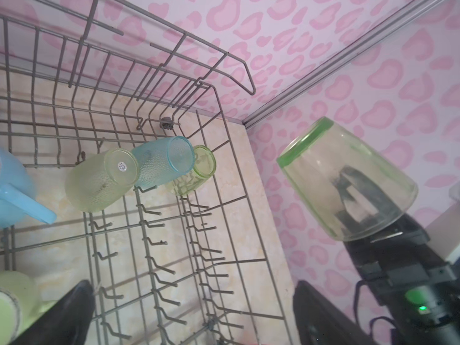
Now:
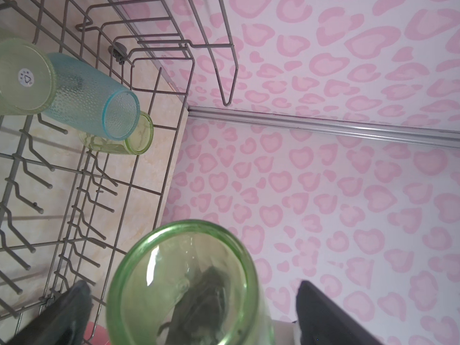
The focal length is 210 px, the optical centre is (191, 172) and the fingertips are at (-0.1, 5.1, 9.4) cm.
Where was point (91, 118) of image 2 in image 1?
[166, 169]
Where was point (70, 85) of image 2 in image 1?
[145, 158]
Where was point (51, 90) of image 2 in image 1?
[136, 165]
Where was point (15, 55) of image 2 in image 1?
[113, 158]
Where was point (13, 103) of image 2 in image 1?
[123, 183]
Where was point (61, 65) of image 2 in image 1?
[137, 152]
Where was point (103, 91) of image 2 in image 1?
[162, 148]
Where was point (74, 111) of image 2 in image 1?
[155, 172]
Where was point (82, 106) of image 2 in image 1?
[157, 166]
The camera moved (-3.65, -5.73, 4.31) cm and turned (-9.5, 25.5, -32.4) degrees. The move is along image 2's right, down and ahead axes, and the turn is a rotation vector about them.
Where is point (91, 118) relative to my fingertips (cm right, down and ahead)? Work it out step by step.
Same point in image 1: (166, 169)
Lens distortion: small, but non-square pixels can throw off triangulation
Depth: about 23.1 cm
Right of the camera: about -10.9 cm
Down from the camera: about -5.6 cm
From the fingertips = (right, down, depth) - fingertips = (-10.9, -5.6, 23.1) - (-0.1, 5.1, 9.4) = (-10.8, -10.7, 13.7) cm
Between the fingers? no
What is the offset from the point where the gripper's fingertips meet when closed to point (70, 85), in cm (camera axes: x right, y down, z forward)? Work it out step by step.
Same point in image 1: (145, 158)
Lens distortion: small, but non-square pixels can throw off triangulation
Depth: about 23.3 cm
Right of the camera: about -13.4 cm
Down from the camera: about -9.1 cm
From the fingertips = (right, down, depth) - fingertips = (-13.4, -9.1, 23.3) - (-0.1, 5.1, 9.4) = (-13.3, -14.2, 13.9) cm
Between the fingers? no
